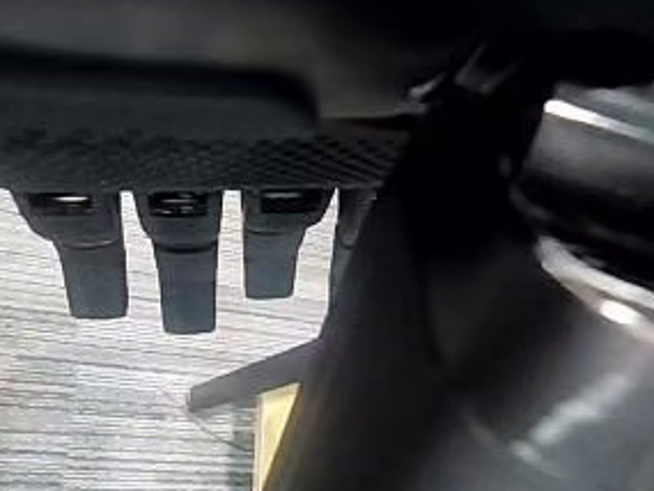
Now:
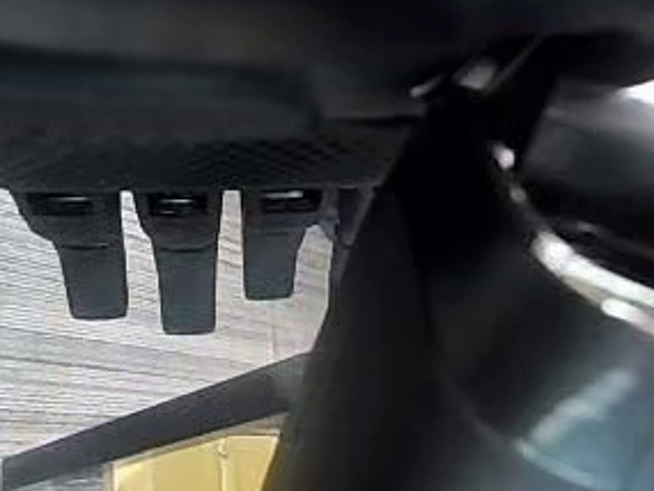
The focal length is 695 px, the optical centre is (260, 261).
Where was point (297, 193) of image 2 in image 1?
on the gripper
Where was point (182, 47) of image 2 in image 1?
on the gripper
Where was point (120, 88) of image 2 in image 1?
on the gripper
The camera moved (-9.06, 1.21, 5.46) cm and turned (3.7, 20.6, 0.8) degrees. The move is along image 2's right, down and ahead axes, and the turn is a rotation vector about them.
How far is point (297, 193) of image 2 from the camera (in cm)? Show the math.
Same point in image 1: it moves with the camera, so can't triangulate
Estimated depth: about 9.9 cm
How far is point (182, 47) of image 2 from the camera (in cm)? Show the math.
Same point in image 1: it moves with the camera, so can't triangulate
Estimated depth: about 5.7 cm
